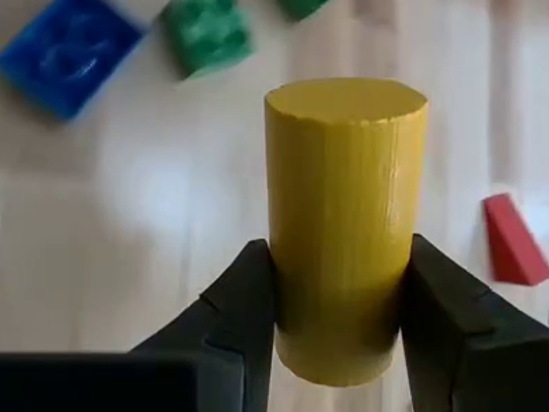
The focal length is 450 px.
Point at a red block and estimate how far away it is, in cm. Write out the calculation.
Position in the image: (521, 268)
Opposite edges: (484, 206), (530, 285)
Apparent size = √((530 − 484)² + (285 − 206)²) = 91 px
Real size ≈ 6.0 cm
Depth = focal length × real size ÷ apparent size = 450 × 6.0 ÷ 91 = 29.7 cm
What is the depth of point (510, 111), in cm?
34.5
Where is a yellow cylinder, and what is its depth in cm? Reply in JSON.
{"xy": [345, 125], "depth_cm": 7.0}
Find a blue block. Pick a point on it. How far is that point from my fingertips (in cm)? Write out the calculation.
Where the fingertips would meet: at (316, 262), depth ≈ 10.9 cm
Blue block: at (65, 52), depth ≈ 16.7 cm
Ahead = object depth − fingertip depth = 16.7 − 10.9 = 5.8 cm
Right of the fingertips ≈ -8.8 cm
Down from the fingertips ≈ -6.8 cm
Total distance = √(ahead² + right² + down²) = √(5.8² + (-8.8)² + (-6.8)²) = 12.5 cm
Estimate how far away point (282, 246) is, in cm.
8.6
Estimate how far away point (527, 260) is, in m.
0.308
